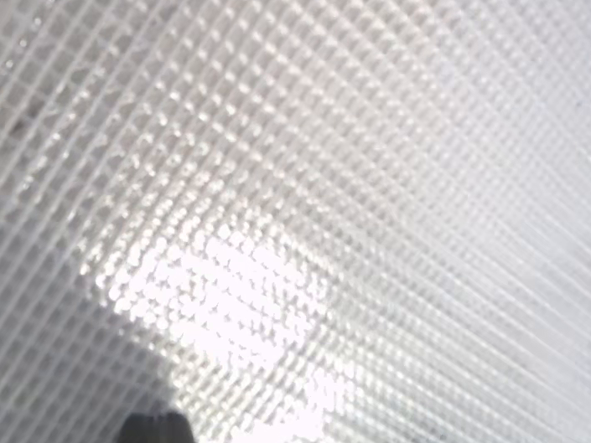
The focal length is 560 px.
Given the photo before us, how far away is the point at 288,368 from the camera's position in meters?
0.103

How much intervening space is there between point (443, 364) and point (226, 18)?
79 mm

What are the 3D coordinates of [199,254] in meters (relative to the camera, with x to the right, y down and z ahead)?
(-0.015, 0.004, 0.085)

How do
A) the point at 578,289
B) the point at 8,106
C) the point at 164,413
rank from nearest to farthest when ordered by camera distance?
the point at 8,106 < the point at 164,413 < the point at 578,289

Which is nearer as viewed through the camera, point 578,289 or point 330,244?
point 330,244

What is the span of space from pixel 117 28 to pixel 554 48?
75 millimetres

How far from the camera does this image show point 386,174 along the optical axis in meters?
0.097

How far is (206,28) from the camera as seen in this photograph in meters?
0.071

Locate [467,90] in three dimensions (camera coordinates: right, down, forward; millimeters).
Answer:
(27, -21, 98)

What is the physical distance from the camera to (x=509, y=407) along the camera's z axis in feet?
0.453

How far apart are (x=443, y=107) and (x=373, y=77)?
0.015m

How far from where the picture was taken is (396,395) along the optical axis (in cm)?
11.9

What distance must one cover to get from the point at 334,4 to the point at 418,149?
2.9 centimetres

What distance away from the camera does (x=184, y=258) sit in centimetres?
8.4

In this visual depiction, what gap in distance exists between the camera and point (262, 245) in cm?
9.0

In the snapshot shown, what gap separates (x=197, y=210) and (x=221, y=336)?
22mm

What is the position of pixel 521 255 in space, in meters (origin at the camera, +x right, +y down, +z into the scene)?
(0.040, 0.005, 0.121)

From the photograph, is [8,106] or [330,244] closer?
[8,106]

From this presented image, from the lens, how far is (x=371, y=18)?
3.28 inches

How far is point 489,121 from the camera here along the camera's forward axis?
0.339 ft

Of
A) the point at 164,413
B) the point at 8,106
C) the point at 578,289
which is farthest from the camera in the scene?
the point at 578,289

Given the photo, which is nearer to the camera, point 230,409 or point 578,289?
point 230,409
